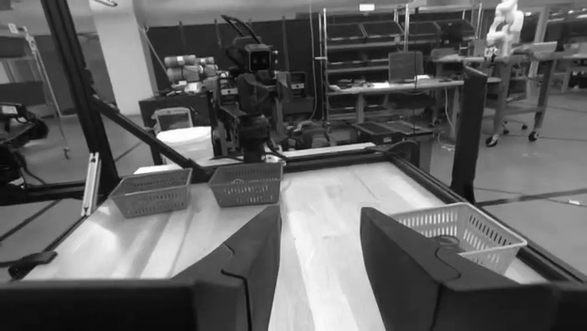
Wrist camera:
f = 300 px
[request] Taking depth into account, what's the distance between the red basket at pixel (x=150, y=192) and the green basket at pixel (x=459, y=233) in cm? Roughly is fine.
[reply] 56 centimeters.
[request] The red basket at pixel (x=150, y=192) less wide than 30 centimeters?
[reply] Yes.
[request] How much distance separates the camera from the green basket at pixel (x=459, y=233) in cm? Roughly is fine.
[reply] 45 centimeters.
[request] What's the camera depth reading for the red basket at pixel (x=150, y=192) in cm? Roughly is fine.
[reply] 59 centimeters.
